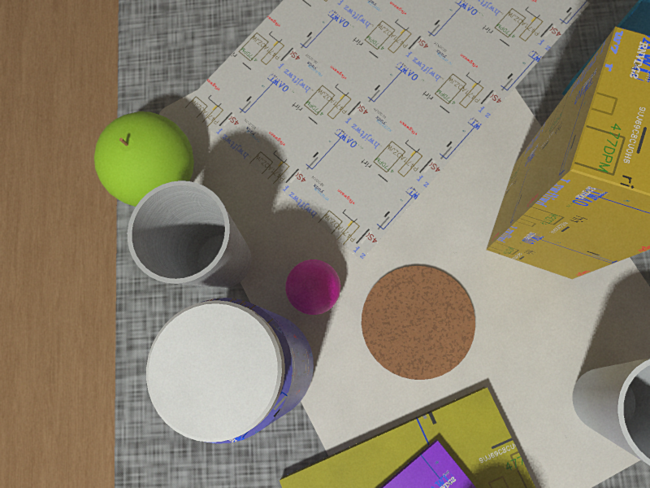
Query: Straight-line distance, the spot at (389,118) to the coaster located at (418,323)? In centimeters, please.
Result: 17.4 centimetres
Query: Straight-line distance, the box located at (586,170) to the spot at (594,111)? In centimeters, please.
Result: 2.9 centimetres
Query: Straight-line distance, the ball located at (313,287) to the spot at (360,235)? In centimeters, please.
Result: 7.2 centimetres
